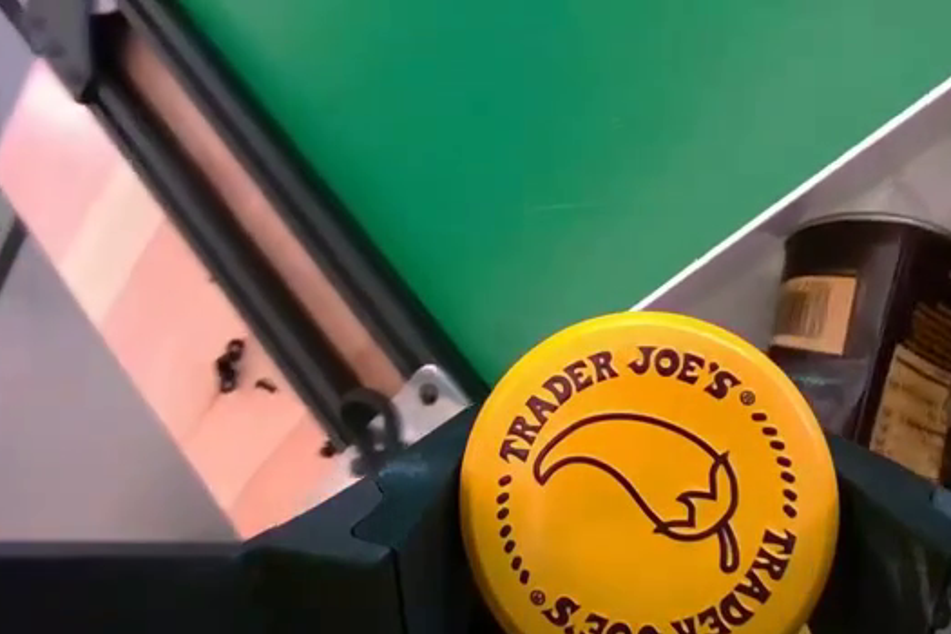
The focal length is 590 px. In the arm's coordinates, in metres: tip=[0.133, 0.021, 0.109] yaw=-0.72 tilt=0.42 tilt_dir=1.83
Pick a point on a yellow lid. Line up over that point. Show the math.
Yellow lid: at (647, 488)
Where the gripper would land: (697, 347)
Error right in the picture ≈ 0.014 m (as if seen from straight overhead; perspective puts the point's pixel left of the landing spot)
Error up in the picture ≈ 0.005 m (as if seen from straight overhead; perspective puts the point's pixel below the landing spot)
Picture right, in the arm's axes = (cos(yaw), sin(yaw)) = (cos(-0.72), sin(-0.72)) = (0.752, -0.659)
Picture up, in the arm's axes = (-sin(yaw), cos(yaw)) = (0.659, 0.752)
Move = error right × picture right + error up × picture up = 0.014 × (0.752, -0.659) + 0.005 × (0.659, 0.752) = (0.014, -0.005) m
New position = tip + move = (0.133, 0.021) + (0.014, -0.005) = (0.147, 0.016) m
Distance to move = √(0.014² + (-0.005)²) = 0.015 m
Already lined up (within 0.02 m)? 0.015 < 0.02, so yes
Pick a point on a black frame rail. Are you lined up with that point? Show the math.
Black frame rail: at (240, 240)
Where the gripper would land: (697, 347)
Error right in the picture ≈ -0.213 m
Error up in the picture ≈ 0.044 m
Picture right, in the arm's axes = (cos(yaw), sin(yaw)) = (cos(-0.72), sin(-0.72)) = (0.752, -0.659)
Picture up, in the arm's axes = (-sin(yaw), cos(yaw)) = (0.659, 0.752)
Move = error right × picture right + error up × picture up = -0.213 × (0.752, -0.659) + 0.044 × (0.659, 0.752) = (-0.131, 0.173) m
New position = tip + move = (0.133, 0.021) + (-0.131, 0.173) = (0.002, 0.194) m
Distance to move = √((-0.131)² + 0.173²) = 0.217 m
Lined up (within 0.02 m)? 0.217 ≥ 0.02, so no
